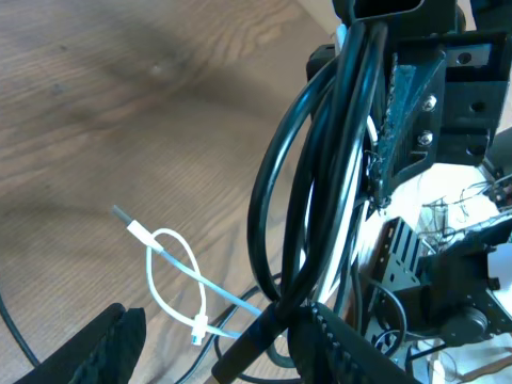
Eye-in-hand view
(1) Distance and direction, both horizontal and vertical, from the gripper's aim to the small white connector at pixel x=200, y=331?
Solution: Left: 0.4 inches, down: 7.9 inches
